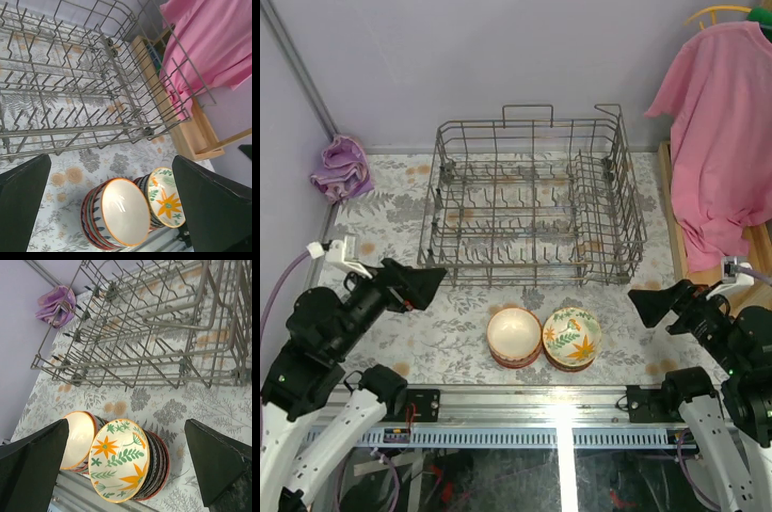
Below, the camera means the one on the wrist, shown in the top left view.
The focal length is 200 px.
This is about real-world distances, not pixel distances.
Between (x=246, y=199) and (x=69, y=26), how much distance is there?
78.4cm

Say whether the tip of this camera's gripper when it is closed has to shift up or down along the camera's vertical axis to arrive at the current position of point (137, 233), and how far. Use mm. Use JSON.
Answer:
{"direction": "down", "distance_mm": 163}

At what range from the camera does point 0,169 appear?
0.369m

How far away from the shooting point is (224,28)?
0.714 meters

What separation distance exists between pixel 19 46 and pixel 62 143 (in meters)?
0.295

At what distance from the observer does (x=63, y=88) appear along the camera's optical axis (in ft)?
1.814

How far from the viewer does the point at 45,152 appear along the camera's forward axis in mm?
439

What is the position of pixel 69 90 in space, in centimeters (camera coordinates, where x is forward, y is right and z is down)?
(56.4, -16.0, -9.7)

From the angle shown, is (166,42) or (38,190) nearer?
(38,190)

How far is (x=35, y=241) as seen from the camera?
349 millimetres

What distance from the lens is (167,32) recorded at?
89.0cm

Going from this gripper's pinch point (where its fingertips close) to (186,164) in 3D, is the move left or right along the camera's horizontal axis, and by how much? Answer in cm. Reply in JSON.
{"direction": "right", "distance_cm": 4.8}

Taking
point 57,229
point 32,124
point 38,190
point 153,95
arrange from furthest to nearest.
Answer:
point 153,95
point 32,124
point 57,229
point 38,190

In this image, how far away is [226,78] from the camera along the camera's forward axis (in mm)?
808

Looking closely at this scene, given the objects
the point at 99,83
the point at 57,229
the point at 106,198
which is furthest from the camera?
the point at 99,83

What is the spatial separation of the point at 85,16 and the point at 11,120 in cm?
49.7

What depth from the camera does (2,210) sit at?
0.083m

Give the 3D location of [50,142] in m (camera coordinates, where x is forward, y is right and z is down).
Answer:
(0.456, -0.173, 0.038)

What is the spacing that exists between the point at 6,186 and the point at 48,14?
0.725 meters

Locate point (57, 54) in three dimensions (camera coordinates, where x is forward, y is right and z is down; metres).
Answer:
(0.606, -0.209, -0.216)

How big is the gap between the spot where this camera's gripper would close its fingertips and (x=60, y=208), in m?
0.318

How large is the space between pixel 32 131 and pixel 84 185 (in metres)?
0.189

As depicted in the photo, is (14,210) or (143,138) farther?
(143,138)

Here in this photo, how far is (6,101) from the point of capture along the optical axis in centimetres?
43.9

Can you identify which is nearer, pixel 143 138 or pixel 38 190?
pixel 38 190

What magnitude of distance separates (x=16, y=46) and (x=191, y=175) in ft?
1.899

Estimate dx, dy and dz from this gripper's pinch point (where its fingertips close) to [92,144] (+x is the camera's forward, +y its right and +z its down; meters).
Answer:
(0.344, -0.070, 0.025)
